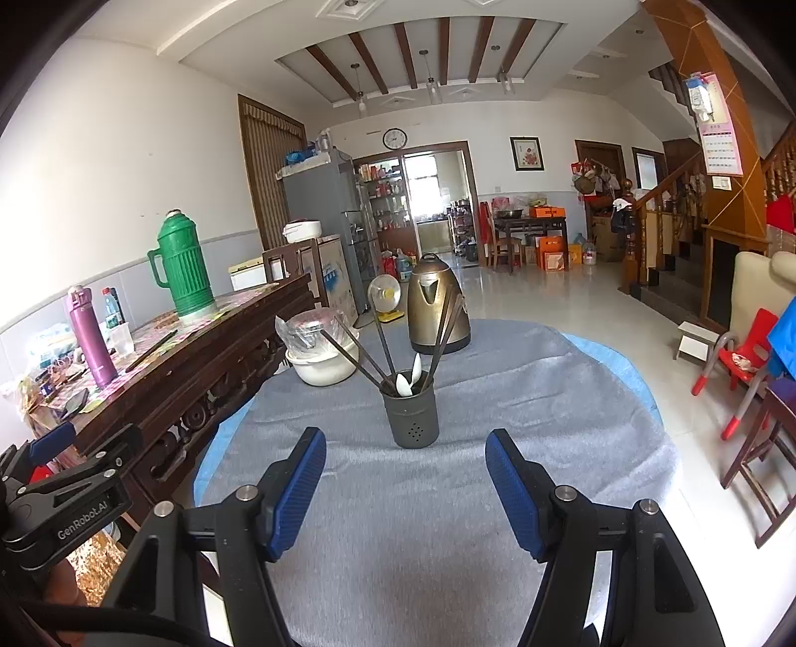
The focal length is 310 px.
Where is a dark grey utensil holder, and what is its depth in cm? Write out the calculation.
Pixel: (413, 418)
Edges: (387, 418), (436, 412)
Apparent span = sqrt((436 - 387)**2 + (418 - 412)**2) = 49 px
True span ~ 7.4 cm
Depth = focal length * true span / apparent span = 310 * 7.4 / 49 = 46.8 cm
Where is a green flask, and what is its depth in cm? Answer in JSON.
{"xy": [180, 250], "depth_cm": 64.2}
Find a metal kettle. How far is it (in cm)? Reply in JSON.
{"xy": [432, 279], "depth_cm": 68.8}
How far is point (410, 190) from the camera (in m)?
4.380
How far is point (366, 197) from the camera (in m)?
3.991
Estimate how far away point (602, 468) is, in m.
0.334
